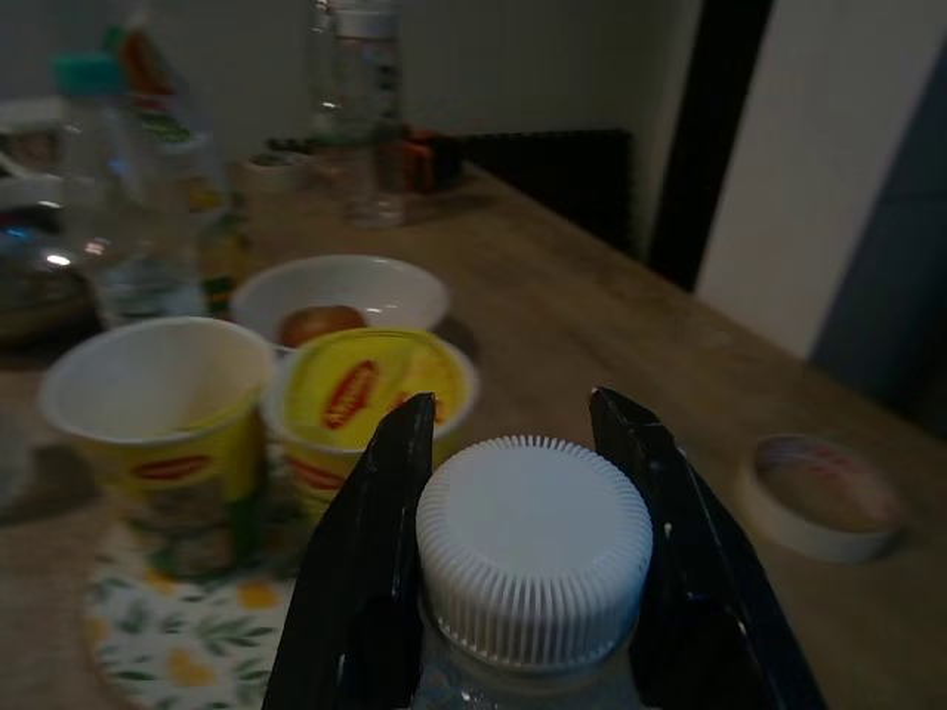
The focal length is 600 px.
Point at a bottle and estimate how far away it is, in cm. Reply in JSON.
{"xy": [129, 232], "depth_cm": 32.9}
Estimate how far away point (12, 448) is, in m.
0.328
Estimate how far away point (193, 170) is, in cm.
42.2
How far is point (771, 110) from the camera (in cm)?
48.2
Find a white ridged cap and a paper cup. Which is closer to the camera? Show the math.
White ridged cap: pixel (534, 531), depth ≈ 6.8 cm
Paper cup: pixel (156, 398), depth ≈ 29.0 cm
Depths: 6.8 < 29.0
Answer: white ridged cap
